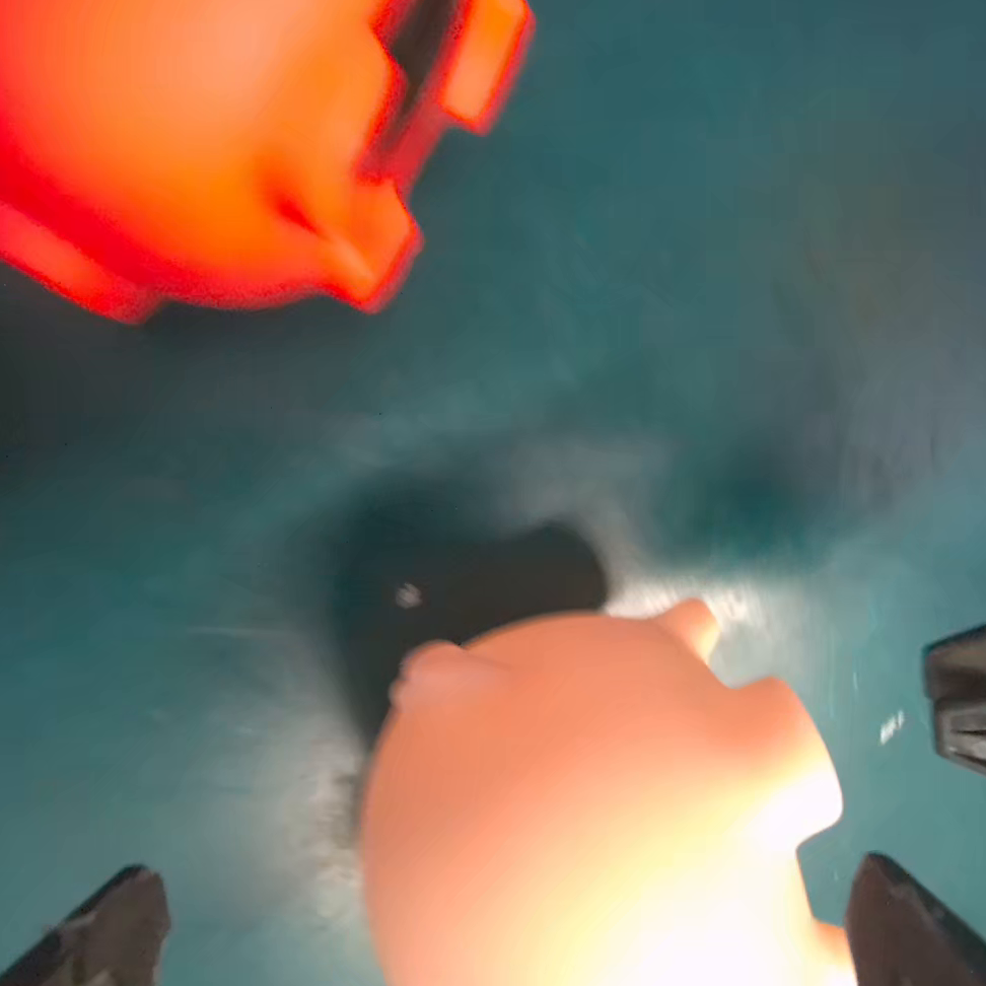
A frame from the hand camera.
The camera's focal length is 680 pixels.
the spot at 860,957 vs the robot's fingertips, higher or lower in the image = lower
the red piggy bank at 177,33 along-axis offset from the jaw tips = 0.04 metres
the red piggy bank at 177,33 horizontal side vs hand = left
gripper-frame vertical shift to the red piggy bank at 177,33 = up 0.09 metres
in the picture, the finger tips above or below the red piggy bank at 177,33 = below
